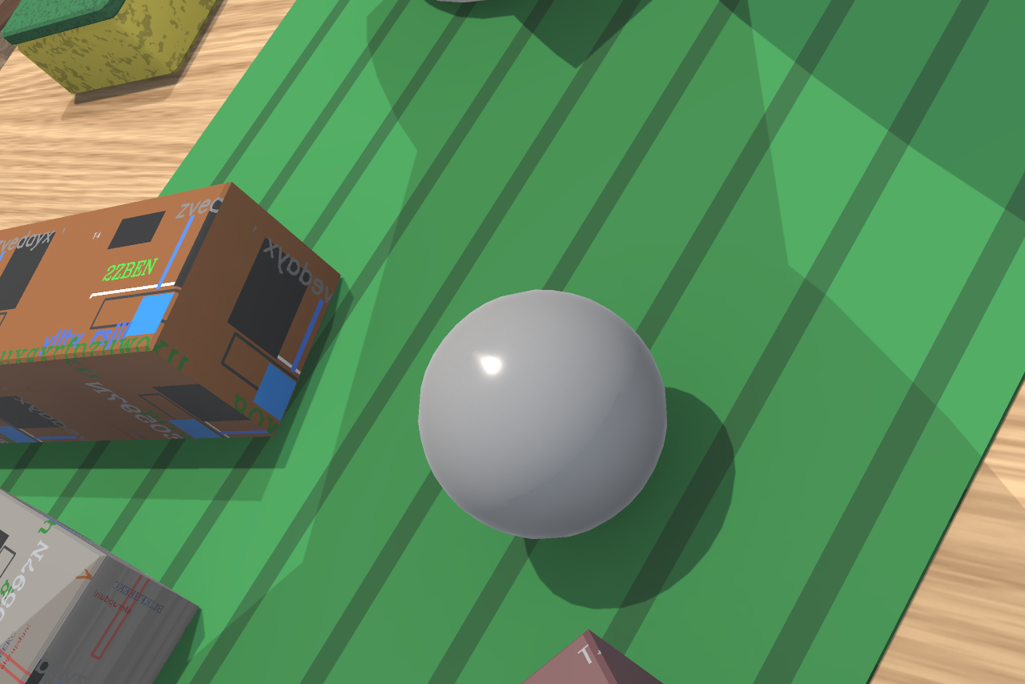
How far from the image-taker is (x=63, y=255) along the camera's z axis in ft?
1.102

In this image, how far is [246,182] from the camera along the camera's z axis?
0.387 metres

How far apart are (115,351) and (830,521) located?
16.1cm

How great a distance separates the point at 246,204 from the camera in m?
0.311

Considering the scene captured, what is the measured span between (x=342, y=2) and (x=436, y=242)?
128mm

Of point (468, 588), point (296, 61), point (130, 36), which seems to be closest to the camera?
point (468, 588)

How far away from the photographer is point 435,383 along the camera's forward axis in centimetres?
22.5

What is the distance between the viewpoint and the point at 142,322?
29.5 centimetres

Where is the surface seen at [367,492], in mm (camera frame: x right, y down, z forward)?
(-30, 32, 285)

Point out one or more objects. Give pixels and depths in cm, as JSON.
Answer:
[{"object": "ball", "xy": [542, 414], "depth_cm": 21.4}]

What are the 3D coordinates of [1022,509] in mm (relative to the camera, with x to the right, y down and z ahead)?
(75, 25, 199)

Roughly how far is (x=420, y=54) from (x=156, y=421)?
4.78 inches

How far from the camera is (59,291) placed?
327 mm

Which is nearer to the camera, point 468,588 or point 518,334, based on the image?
point 518,334

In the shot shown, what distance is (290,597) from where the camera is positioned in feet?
0.923

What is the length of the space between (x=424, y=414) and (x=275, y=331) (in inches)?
3.83

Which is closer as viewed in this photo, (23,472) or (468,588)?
(468,588)

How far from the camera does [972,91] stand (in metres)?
0.247
